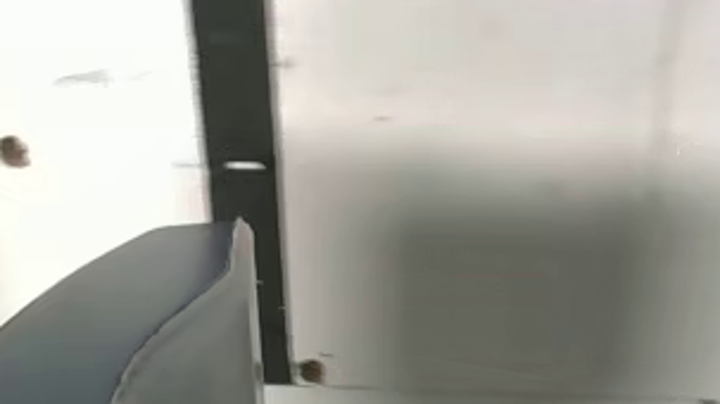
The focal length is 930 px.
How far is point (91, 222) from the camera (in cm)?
25.6
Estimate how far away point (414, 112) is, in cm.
22.7
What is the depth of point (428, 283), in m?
0.25
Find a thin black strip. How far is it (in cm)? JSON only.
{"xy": [229, 79], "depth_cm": 23.0}
